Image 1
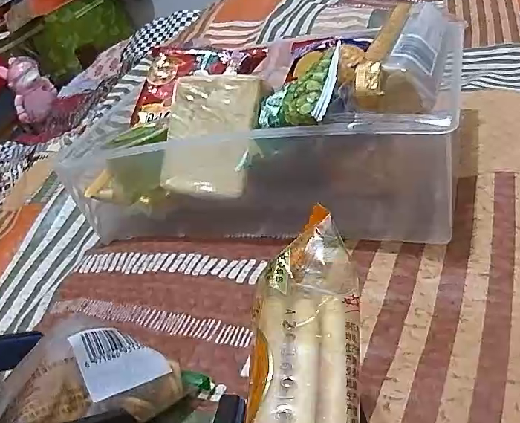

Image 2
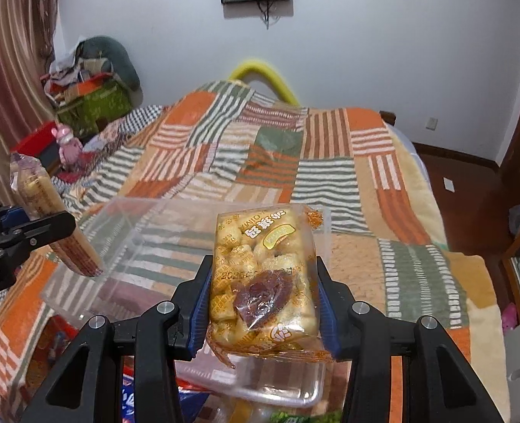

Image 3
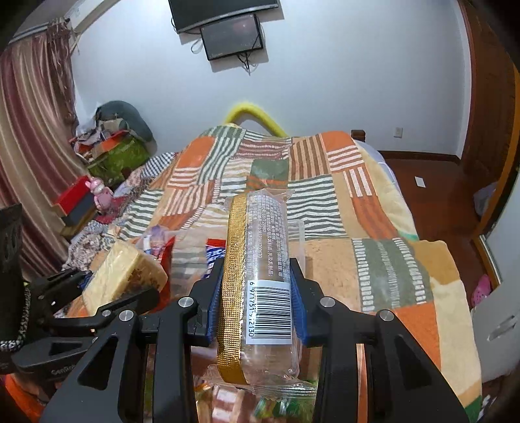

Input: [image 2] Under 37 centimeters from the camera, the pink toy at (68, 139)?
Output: No
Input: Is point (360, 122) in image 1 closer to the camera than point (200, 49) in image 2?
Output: Yes
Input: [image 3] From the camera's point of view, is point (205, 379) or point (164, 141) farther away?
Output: Point (164, 141)
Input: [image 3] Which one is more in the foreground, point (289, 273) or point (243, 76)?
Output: Point (289, 273)
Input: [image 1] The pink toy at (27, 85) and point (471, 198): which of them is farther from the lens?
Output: The pink toy at (27, 85)
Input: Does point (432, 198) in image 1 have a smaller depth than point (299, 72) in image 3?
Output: Yes
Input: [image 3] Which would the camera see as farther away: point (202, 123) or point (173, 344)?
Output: Point (202, 123)
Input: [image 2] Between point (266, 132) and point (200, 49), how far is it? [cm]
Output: 115.9 centimeters
